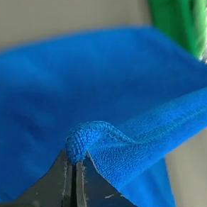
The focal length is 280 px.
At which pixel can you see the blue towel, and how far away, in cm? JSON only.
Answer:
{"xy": [27, 113], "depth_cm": 24.8}

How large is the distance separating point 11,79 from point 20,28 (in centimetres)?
5.0

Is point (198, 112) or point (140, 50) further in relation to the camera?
point (140, 50)

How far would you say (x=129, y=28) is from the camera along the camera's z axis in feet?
1.285

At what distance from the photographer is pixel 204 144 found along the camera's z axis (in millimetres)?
557

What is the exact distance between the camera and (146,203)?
0.368 m

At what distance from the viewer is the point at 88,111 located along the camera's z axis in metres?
0.299

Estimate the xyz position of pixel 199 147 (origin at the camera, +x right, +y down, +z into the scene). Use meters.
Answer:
(0.176, 0.083, 0.533)

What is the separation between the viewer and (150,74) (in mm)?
353

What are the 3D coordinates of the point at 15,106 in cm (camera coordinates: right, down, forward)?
(-7.8, 0.3, 24.1)

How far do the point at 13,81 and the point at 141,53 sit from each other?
19.2cm

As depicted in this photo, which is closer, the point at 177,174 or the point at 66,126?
the point at 66,126

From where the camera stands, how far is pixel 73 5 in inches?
12.59

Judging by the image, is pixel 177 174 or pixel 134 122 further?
pixel 177 174

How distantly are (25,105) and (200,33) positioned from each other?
291 mm

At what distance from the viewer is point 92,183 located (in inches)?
3.71

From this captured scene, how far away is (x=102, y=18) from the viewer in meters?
0.359

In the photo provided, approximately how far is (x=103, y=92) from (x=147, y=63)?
0.082 m
